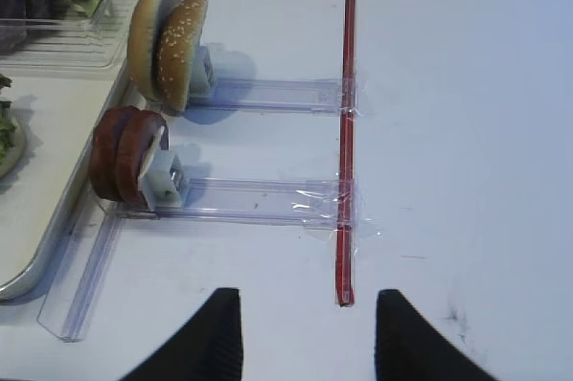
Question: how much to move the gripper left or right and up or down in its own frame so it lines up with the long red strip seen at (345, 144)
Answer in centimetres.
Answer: right: 3.1; down: 2.6

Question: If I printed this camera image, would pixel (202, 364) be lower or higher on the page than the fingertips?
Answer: lower

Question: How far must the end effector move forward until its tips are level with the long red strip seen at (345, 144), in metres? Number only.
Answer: 0.268

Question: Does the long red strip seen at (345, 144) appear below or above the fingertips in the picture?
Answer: above

